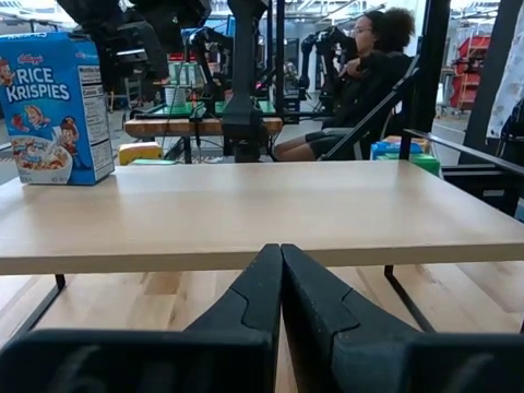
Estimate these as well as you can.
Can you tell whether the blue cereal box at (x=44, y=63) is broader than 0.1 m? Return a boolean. False
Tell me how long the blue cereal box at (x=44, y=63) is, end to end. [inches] 4.9 in.
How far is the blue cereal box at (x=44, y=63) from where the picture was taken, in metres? 0.281 m.
